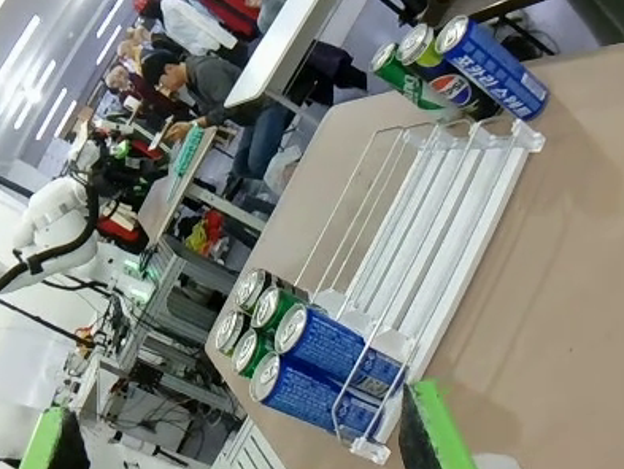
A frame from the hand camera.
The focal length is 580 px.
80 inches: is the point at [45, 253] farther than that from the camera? Nope.
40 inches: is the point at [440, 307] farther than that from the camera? Nope.
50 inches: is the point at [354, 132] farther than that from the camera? Nope.
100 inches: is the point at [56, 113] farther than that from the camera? Yep.
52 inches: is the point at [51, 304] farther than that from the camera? Yep.
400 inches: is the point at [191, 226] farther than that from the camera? Nope.
